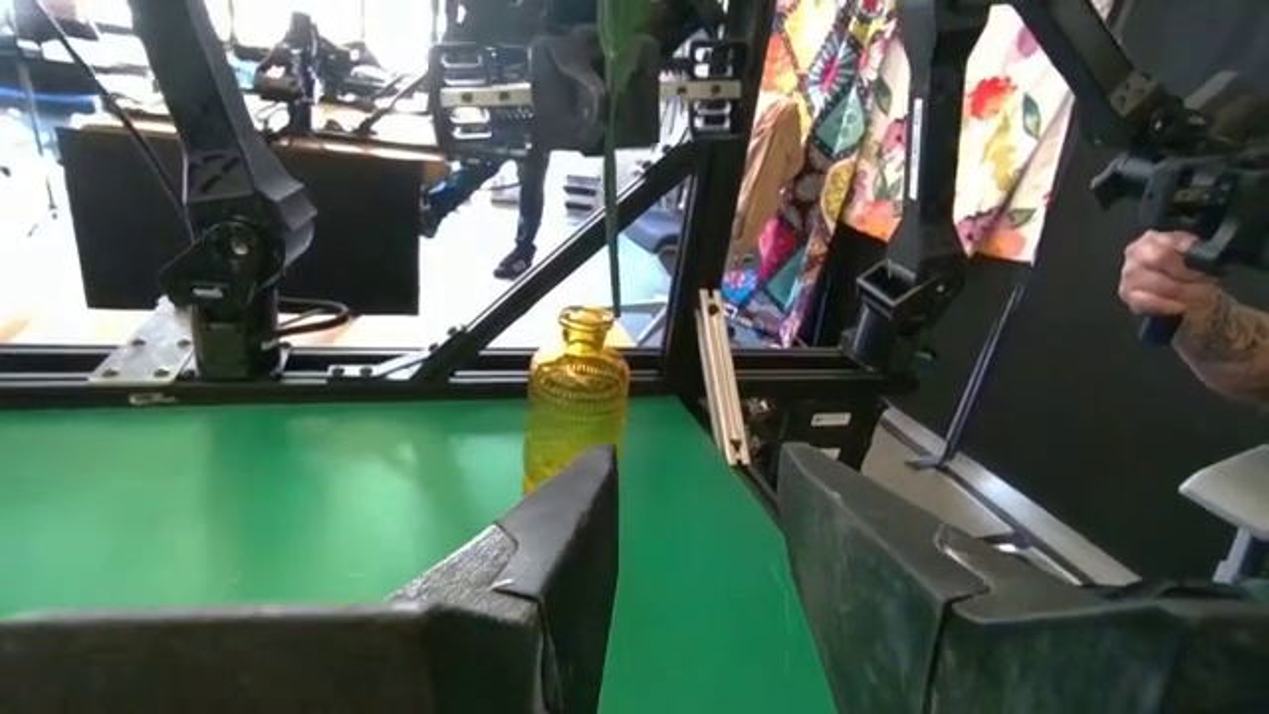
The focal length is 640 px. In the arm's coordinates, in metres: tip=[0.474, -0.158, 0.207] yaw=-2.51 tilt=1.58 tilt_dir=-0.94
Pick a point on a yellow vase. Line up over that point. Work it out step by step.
Yellow vase: at (576, 397)
Spot straight below the gripper: below the image
Error right in the image ≈ -0.036 m
Error up in the image ≈ 0.266 m
Image right, in the arm's axes = (cos(yaw), sin(yaw)) = (cos(-2.51), sin(-2.51)) = (-0.807, -0.590)
Image up, in the arm's axes = (-sin(yaw), cos(yaw)) = (0.590, -0.807)
Move = error right × image right + error up × image up = -0.036 × (-0.807, -0.590) + 0.266 × (0.590, -0.807) = (0.186, -0.193) m
Goal = tip + move = (0.474, -0.158) + (0.186, -0.193) = (0.660, -0.351) m
Length of the move = √(0.186² + (-0.193)²) = 0.268 m
Lined up to begin with (within 0.02 m)? 0.268 ≥ 0.02, so no
